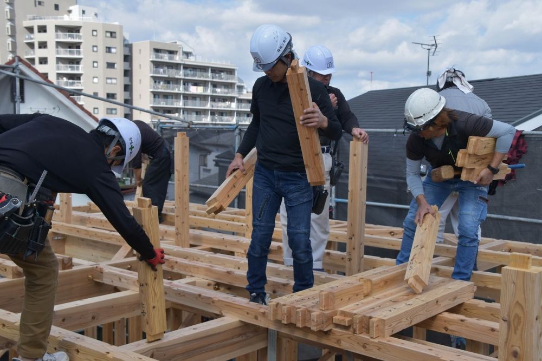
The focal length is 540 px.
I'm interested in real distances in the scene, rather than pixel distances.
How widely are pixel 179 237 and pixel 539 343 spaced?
3.75 meters

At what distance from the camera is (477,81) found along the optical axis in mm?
13164

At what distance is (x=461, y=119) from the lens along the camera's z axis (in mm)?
3811

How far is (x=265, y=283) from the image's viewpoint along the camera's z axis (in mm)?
3906

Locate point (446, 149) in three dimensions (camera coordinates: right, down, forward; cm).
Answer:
(126, -22, 390)

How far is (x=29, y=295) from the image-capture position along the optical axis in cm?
276

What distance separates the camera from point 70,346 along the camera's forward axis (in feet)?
9.78

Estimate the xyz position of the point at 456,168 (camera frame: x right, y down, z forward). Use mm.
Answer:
(1360, -88, 3984)

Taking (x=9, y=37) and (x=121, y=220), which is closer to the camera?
(x=121, y=220)

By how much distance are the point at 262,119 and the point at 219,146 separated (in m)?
6.97

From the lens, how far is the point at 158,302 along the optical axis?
3094 mm

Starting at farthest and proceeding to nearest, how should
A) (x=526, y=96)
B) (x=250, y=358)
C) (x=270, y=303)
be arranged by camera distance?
(x=526, y=96) > (x=250, y=358) > (x=270, y=303)

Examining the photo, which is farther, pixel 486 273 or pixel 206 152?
pixel 206 152

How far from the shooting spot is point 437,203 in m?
4.26

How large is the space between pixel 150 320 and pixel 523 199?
5.56 m

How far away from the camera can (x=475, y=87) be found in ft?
41.2

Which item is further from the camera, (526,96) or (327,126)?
(526,96)

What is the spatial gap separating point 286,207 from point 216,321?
2.87 feet

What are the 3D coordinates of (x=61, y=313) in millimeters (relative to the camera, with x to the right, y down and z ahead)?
(-1375, 871, 3559)

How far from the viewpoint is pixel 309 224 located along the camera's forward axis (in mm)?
3525

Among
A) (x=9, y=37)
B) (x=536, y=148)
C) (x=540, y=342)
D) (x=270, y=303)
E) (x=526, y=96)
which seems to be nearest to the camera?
(x=540, y=342)

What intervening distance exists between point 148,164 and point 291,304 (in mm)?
4529

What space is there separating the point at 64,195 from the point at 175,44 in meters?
66.9
